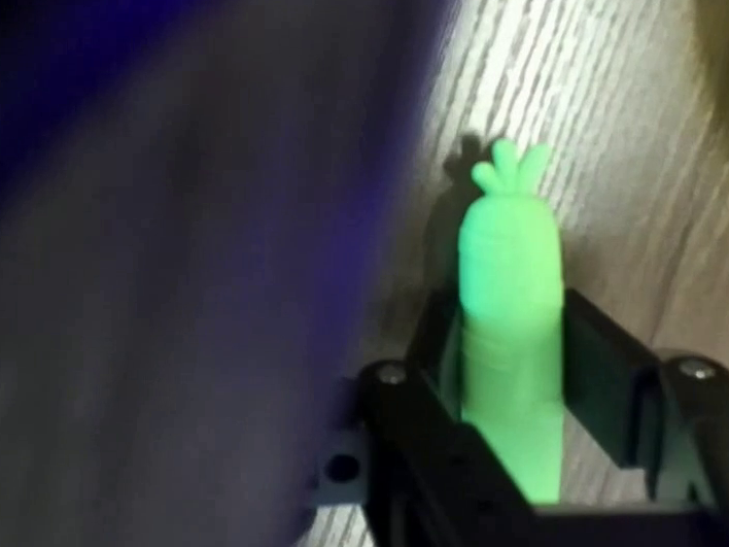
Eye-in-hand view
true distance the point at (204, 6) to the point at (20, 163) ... 4.6 centimetres
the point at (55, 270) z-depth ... 15.3 centimetres
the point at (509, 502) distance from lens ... 9.0 centimetres
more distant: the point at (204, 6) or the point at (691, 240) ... the point at (691, 240)
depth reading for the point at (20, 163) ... 14.6 centimetres
